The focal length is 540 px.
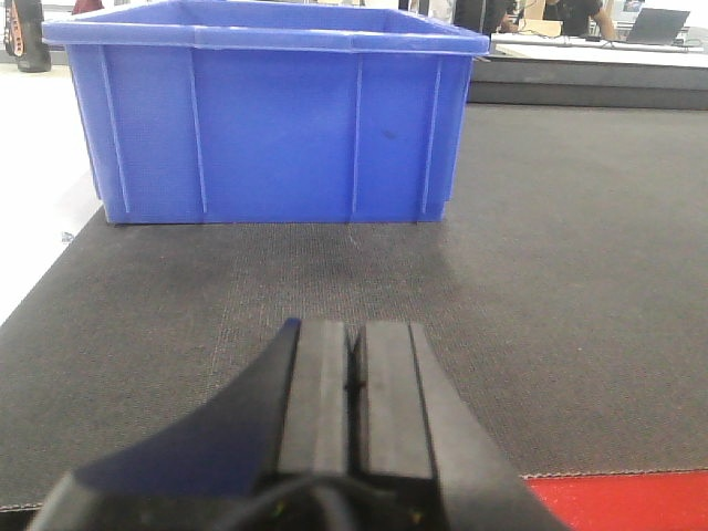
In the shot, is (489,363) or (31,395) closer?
(31,395)

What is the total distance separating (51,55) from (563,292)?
1065mm

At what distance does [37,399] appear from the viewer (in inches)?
11.27

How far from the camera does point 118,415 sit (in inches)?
10.98

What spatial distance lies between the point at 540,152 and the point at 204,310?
578 millimetres

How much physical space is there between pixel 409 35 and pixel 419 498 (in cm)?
41.3

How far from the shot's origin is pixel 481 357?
1.103 feet

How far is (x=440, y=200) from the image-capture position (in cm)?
51.5

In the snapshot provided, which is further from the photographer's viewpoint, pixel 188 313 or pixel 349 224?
pixel 349 224

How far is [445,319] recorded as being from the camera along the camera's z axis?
37.4 centimetres

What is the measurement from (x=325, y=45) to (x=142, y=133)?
16.4 cm

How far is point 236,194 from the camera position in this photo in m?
0.486

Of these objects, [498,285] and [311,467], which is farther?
[498,285]

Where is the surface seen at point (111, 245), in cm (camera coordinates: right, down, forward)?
(-18.9, 0.3, 45.2)

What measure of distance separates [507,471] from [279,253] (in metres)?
0.385

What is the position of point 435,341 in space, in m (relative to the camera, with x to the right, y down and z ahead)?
(0.060, 0.064, 0.350)

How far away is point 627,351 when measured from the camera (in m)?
0.351

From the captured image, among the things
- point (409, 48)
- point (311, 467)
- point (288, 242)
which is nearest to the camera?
point (311, 467)

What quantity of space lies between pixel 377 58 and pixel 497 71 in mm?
689

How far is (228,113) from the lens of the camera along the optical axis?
0.448 m

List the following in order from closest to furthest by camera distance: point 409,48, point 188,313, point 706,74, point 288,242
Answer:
point 188,313 → point 409,48 → point 288,242 → point 706,74

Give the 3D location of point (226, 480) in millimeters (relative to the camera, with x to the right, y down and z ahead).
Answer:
(-13, 27, 61)

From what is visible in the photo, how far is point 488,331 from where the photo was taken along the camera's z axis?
1.193 ft
